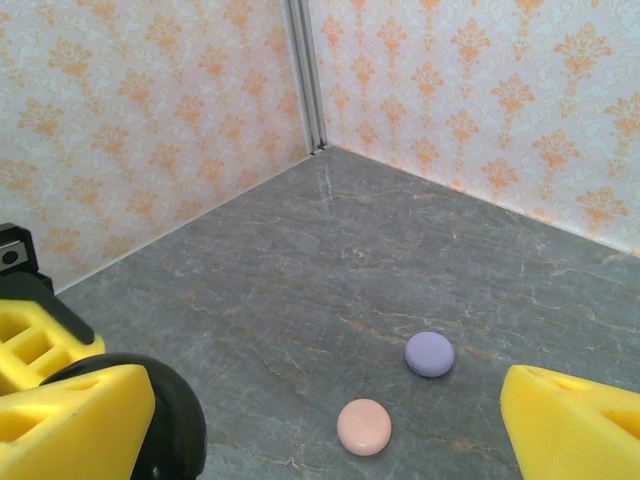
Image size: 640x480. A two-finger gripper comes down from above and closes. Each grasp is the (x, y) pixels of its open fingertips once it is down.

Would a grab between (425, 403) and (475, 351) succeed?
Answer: No

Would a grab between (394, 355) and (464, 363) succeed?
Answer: Yes

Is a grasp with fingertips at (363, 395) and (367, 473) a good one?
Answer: Yes

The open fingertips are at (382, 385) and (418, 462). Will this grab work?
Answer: No

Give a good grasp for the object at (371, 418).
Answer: [[327, 436], [402, 425]]

